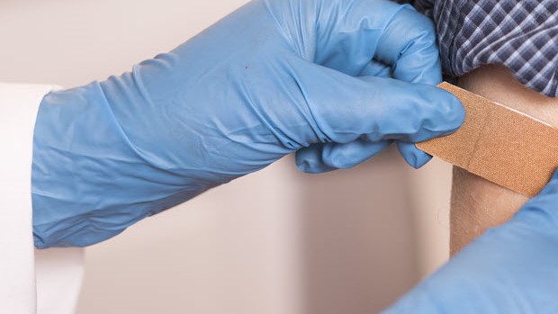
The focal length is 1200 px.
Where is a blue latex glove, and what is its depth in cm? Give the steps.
Pixel: (238, 111)
Edges: (32, 179), (432, 42)
Span in pixels = √((432 − 32)² + (179 − 42)²) = 423 px
Physical span ≈ 17.3 cm
Distance from the camera = focal length × physical span / span in pixels = 1200 × 17.3 / 423 = 49.1 cm
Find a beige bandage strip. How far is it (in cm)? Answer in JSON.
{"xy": [511, 146], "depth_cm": 44.7}
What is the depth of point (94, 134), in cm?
49.3
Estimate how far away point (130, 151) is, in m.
0.494
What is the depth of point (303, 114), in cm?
48.5
